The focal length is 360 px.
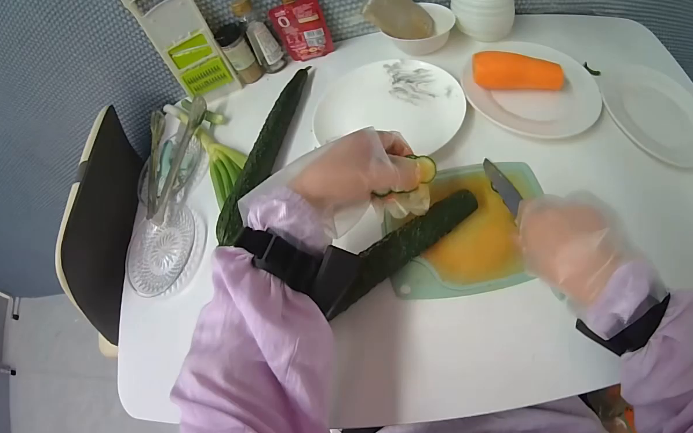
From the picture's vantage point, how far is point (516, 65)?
403mm

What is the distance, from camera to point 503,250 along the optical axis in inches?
13.48

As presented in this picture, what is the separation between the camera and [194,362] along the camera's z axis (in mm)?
226

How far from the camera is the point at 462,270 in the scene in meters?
0.345

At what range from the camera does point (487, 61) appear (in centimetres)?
41.4

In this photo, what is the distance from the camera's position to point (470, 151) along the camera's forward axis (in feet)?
1.359

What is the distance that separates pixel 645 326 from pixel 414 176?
0.752 feet

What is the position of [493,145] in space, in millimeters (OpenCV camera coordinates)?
(178, -91, 409)

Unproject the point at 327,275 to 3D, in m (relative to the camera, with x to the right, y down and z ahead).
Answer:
(-0.015, 0.048, 0.288)

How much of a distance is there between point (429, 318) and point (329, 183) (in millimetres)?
167

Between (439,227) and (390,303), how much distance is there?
93 mm

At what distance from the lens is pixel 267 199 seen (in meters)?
0.274

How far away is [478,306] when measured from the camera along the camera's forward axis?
1.076 feet

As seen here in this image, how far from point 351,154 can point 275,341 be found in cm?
16.1

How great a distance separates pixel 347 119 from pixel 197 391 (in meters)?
0.379

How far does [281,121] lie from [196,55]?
0.782 ft

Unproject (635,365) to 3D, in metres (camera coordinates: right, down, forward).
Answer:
(0.226, 0.109, 0.194)

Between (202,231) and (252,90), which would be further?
(252,90)

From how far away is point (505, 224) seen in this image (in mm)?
353
